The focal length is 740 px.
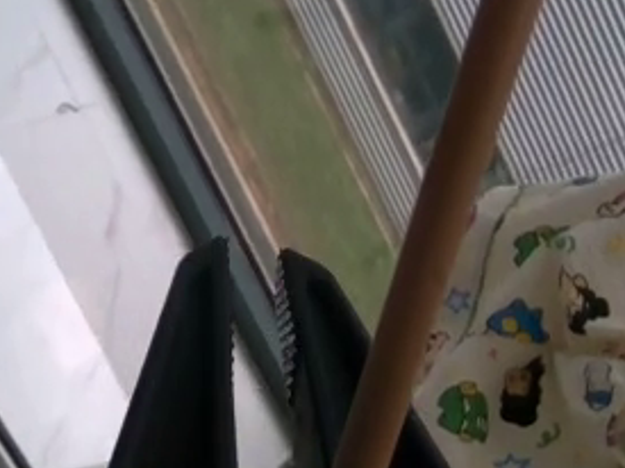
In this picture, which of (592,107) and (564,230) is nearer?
(564,230)

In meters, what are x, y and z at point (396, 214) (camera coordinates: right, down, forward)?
(0.140, -0.032, 1.332)

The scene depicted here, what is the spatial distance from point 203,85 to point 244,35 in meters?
0.124

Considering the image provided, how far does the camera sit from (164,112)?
4.541 feet

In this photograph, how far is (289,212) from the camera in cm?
141.5

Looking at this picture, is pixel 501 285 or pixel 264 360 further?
pixel 264 360

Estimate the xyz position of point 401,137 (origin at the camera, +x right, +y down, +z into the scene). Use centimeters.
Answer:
(14.1, -16.1, 129.1)

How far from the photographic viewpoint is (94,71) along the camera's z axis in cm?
134.4

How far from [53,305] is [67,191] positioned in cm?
20.7

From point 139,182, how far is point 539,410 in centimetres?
94.4

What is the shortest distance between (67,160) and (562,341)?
90.3 cm

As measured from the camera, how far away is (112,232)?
1.262 m

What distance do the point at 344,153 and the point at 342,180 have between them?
50 mm

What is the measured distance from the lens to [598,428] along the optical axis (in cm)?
54.6

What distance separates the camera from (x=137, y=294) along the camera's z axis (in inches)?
49.92

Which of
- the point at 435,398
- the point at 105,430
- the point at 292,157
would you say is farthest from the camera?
the point at 292,157

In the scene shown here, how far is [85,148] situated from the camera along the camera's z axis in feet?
4.169

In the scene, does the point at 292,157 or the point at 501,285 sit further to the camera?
the point at 292,157

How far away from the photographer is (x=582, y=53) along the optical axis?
1.169 metres

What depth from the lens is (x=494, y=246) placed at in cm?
68.4

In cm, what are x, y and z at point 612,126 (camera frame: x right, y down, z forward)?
(43.5, -15.7, 118.6)

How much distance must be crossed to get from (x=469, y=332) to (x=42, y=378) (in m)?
0.697

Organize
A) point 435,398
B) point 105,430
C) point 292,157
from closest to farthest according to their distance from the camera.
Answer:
point 435,398, point 105,430, point 292,157
